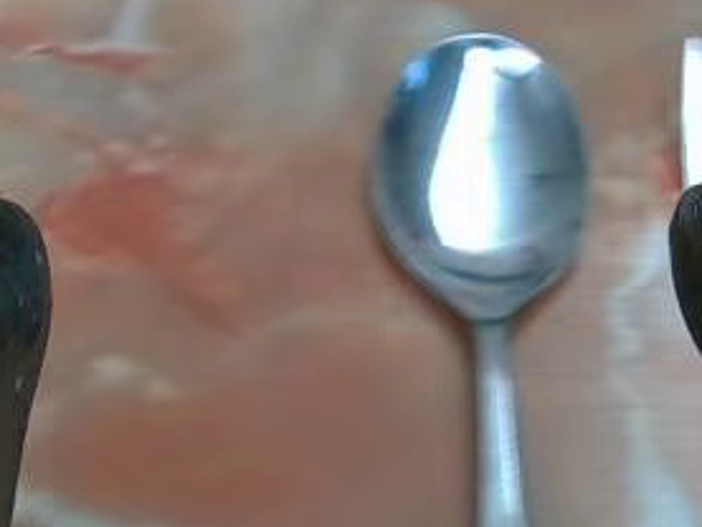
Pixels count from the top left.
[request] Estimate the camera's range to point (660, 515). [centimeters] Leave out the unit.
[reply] 16.4
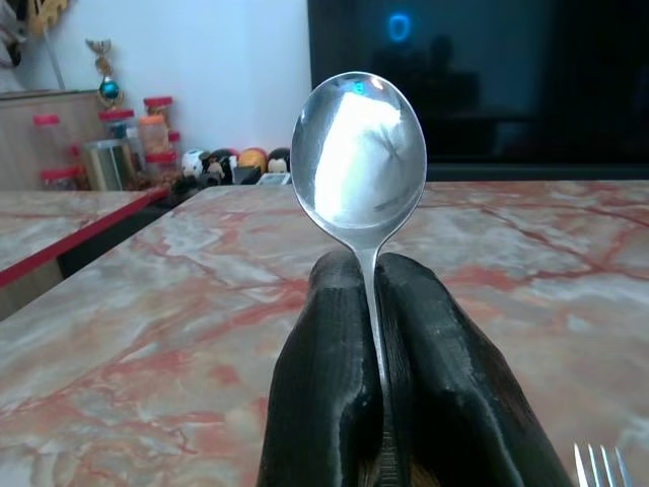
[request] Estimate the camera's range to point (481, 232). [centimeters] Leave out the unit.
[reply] 50.7
